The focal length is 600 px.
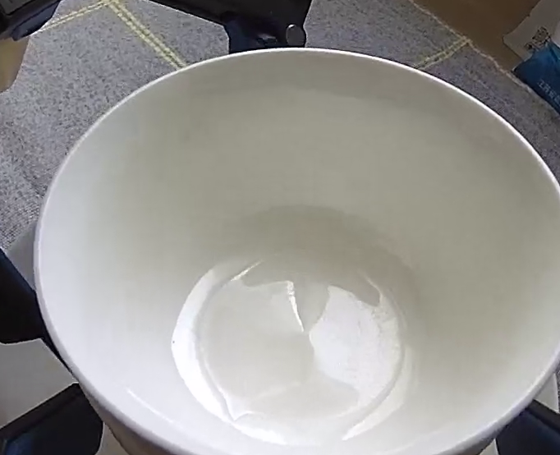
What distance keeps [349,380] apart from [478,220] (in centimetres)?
4.6

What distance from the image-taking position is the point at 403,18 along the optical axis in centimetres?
36.2

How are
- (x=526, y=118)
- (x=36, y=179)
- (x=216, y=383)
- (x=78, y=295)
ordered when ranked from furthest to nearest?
(x=526, y=118), (x=36, y=179), (x=216, y=383), (x=78, y=295)

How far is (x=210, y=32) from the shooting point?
32.9 centimetres

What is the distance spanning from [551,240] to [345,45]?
0.250 metres

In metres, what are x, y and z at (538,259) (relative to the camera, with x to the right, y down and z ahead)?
(0.050, 0.006, 0.112)

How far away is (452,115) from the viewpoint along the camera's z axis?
13.7cm

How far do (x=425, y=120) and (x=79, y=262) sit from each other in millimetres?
85

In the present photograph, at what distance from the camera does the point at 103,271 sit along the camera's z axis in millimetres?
123

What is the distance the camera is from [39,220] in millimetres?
107

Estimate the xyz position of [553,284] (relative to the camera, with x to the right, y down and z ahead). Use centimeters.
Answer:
(5.0, 1.0, 10.5)

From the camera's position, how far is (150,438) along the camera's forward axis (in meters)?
0.084

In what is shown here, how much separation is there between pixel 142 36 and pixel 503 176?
9.83 inches

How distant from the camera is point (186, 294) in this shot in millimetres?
145

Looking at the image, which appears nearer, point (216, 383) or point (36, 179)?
point (216, 383)

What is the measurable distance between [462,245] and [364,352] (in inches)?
1.29

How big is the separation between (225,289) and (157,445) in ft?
0.214

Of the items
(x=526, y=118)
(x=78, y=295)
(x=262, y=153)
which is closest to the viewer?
(x=78, y=295)

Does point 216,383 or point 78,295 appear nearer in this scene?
point 78,295

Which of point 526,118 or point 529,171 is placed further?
point 526,118

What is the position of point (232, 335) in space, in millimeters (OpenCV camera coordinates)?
(-11, 25, 140)

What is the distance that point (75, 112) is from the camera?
0.280 metres

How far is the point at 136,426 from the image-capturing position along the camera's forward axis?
0.085 metres
